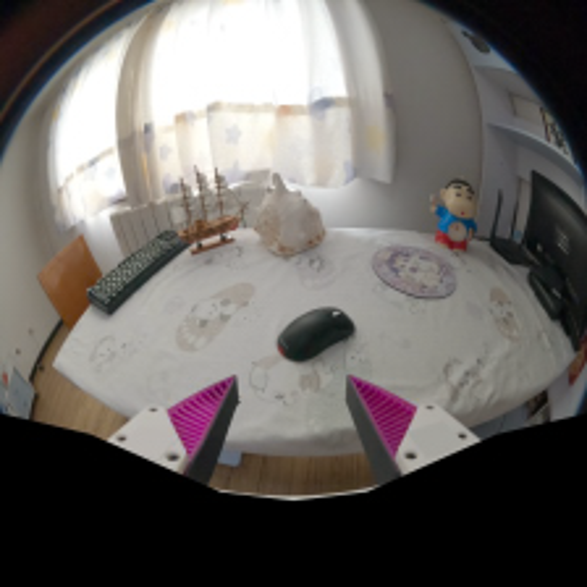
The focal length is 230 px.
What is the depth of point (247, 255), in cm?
57.0
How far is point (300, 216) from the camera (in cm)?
51.8
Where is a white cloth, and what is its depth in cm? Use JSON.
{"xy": [480, 352], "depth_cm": 29.4}
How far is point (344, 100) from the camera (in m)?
0.546
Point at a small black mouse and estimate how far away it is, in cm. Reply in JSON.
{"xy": [313, 334], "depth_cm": 33.6}
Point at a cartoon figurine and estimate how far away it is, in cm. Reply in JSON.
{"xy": [457, 210], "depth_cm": 48.5}
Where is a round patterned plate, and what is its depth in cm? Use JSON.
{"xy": [415, 271], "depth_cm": 48.8}
